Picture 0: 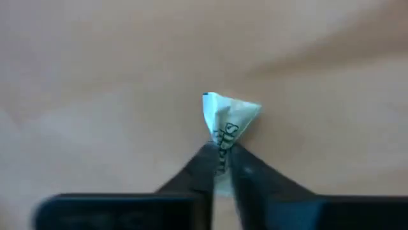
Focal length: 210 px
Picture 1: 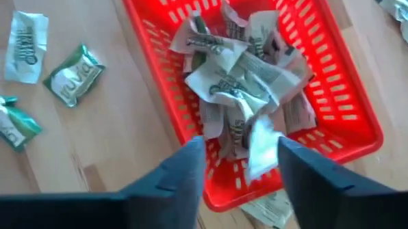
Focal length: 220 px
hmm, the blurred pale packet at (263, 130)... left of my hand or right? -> Right.
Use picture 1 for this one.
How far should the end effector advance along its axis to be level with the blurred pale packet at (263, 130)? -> ~4.4cm.
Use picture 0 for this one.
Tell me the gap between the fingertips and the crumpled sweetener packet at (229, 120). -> ~2.8cm.
